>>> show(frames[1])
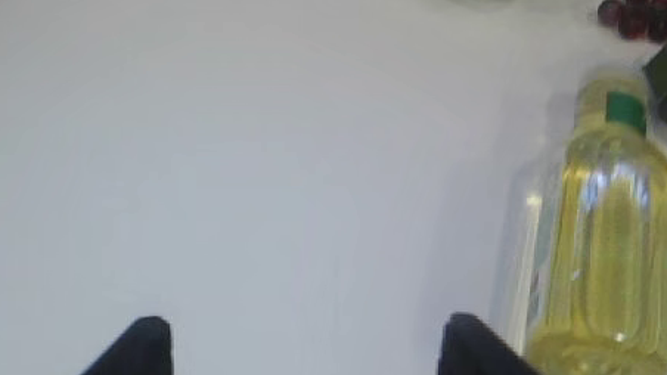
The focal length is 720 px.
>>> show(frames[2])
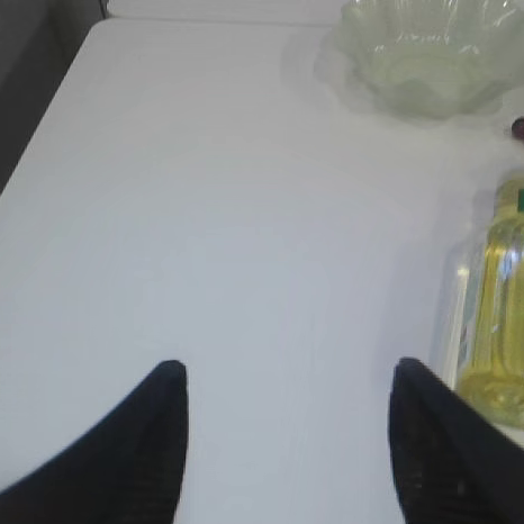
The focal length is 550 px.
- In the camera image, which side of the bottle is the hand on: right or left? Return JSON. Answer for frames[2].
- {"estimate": "left"}
